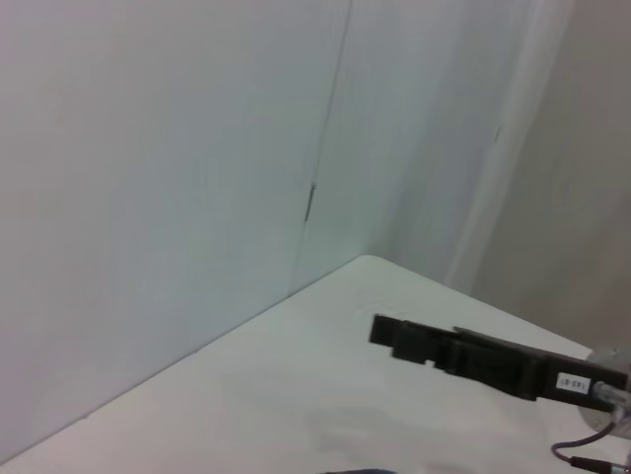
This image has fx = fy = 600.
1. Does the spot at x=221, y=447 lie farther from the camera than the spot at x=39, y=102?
Yes
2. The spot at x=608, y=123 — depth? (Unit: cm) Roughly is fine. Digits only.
134
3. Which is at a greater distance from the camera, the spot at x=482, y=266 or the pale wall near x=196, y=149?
spot at x=482, y=266
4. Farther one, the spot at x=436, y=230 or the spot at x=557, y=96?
spot at x=557, y=96
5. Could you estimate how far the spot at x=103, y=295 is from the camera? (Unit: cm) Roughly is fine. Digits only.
45
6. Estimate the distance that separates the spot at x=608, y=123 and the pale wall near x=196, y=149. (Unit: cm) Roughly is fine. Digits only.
116
